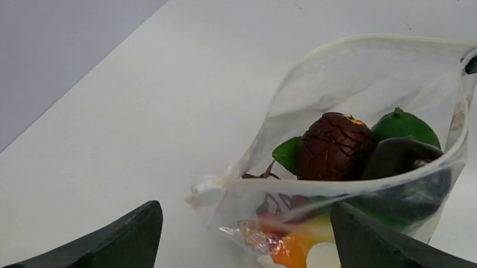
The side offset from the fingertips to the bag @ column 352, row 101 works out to 8.4 centimetres to the right.
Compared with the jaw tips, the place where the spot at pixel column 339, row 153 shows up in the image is higher.
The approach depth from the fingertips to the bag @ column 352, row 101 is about 13.8 centimetres.
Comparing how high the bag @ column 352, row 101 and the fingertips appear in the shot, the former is higher.
